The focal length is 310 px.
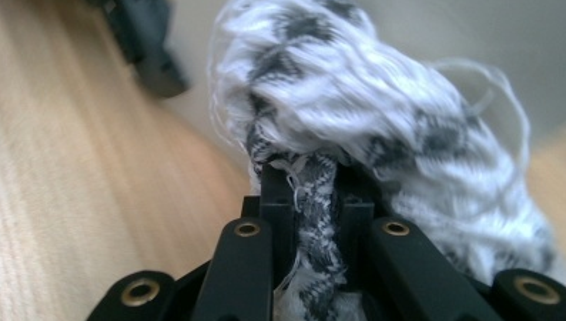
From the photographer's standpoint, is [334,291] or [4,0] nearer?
[334,291]

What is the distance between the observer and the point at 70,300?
0.321 feet

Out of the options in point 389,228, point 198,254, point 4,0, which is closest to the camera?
point 389,228

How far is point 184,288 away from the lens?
6.2 cm

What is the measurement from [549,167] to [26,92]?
0.334 meters

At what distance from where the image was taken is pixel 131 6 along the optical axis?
122mm

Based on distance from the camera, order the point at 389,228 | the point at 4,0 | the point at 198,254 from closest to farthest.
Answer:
the point at 389,228, the point at 198,254, the point at 4,0

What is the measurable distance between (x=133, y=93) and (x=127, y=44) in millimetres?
27

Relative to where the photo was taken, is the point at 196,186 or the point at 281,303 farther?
the point at 196,186

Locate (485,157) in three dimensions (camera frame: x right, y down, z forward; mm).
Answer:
(53, -1, 81)

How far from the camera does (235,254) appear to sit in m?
0.062

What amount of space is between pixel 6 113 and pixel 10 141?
1.5cm

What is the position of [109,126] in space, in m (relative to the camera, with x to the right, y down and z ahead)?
(-0.077, -0.015, 0.135)

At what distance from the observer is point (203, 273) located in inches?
2.66

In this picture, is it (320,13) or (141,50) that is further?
(141,50)

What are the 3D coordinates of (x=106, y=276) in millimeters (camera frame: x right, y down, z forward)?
(-60, 39, 105)

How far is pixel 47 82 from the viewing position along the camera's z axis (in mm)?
136

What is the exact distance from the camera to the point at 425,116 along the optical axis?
0.076 meters

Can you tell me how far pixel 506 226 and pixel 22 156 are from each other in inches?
6.46

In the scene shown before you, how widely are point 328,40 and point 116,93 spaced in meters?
0.112

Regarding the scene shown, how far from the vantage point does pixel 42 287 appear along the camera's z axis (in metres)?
0.097

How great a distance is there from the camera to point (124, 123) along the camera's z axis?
13.8 centimetres

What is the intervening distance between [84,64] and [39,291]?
10.4cm
